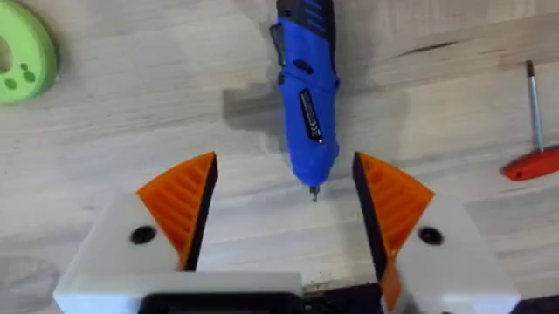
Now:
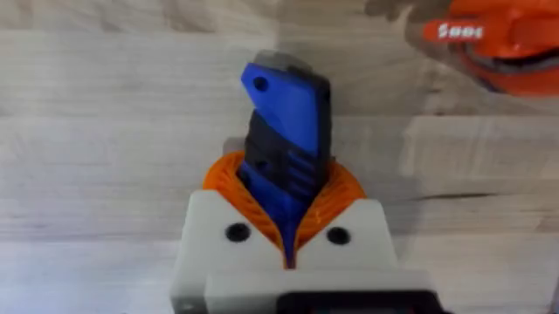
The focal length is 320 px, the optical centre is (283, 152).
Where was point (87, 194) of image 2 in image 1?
[175, 86]
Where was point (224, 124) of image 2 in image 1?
[257, 17]
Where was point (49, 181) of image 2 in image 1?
[151, 79]
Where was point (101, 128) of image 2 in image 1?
[180, 34]
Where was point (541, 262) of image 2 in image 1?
[510, 97]
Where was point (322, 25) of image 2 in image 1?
out of view
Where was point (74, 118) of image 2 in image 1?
[163, 29]
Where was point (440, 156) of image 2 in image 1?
[408, 17]
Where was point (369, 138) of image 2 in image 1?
[354, 11]
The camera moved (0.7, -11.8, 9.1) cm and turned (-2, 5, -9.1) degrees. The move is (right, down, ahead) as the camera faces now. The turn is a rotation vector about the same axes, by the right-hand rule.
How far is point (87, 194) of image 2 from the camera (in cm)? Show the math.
Match in image 1: (175, 86)
Lens distortion: small
Corrected for the turn = (175, 86) rotated by (2, -5, 9.1) degrees = (155, 53)
Parallax in y = 53 − 194 = -141 px
Pixels from centre = 53 − 152 = -99 px
Depth = (focal length × move down − pixels from centre × move ahead) / parallax = (320 × (-11.8) − (-99) × 9.1) / (-141) = (-3776 − (-900.9)) / (-141) = -2875.1 / (-141) = 20.4 cm
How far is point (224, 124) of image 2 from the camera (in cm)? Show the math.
Match in image 1: (257, 17)
Lens distortion: small
Corrected for the turn = (257, 17) rotated by (2, -5, 9.1) degrees = (251, -2)
Parallax in y = -2 − 124 = -126 px
Pixels from centre = -2 − 152 = -154 px
Depth = (focal length × move down − pixels from centre × move ahead) / parallax = (320 × (-11.8) − (-154) × 9.1) / (-126) = (-3776 − (-1401.4)) / (-126) = -2374.6 / (-126) = 18.8 cm
